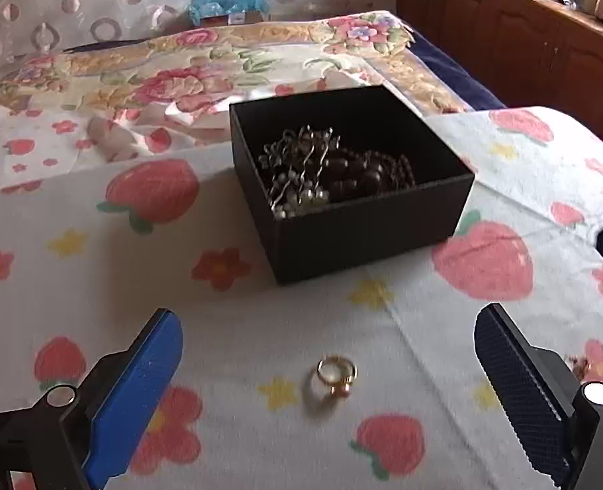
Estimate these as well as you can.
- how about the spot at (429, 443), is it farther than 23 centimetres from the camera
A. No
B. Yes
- A. No
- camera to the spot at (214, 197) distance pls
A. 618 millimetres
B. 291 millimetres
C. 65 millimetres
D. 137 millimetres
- B. 291 millimetres
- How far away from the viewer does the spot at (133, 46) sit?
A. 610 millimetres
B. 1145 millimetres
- B. 1145 millimetres
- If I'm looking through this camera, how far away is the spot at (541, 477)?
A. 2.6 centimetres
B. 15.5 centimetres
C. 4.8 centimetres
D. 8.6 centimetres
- B. 15.5 centimetres
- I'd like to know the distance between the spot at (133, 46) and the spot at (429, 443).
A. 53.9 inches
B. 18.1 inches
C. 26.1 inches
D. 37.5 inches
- A. 53.9 inches
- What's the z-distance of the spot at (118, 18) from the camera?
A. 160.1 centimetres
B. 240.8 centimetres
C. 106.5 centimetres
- A. 160.1 centimetres
